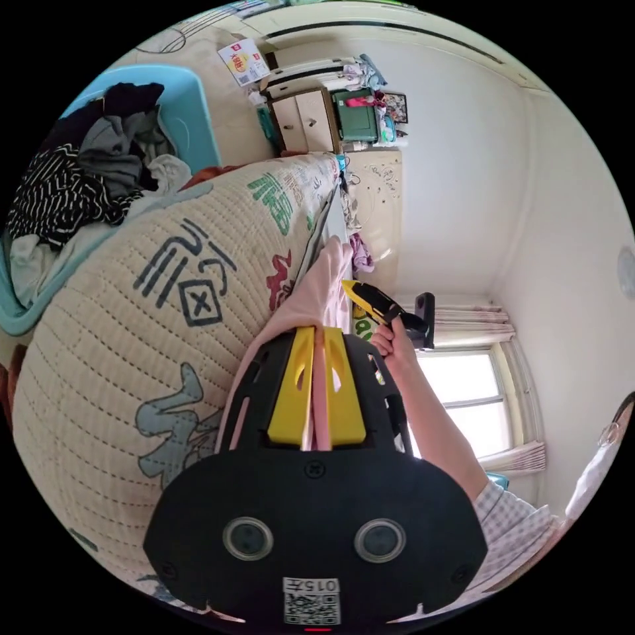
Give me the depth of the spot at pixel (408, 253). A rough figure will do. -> The spot at pixel (408, 253) is at a depth of 2.2 m.
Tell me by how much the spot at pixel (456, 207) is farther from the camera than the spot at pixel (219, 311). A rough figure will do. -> Compared with the spot at pixel (219, 311), the spot at pixel (456, 207) is farther from the lens by 1.4 m.
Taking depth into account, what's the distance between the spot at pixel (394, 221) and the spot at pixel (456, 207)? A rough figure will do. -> The direct distance between the spot at pixel (394, 221) and the spot at pixel (456, 207) works out to 0.8 m.
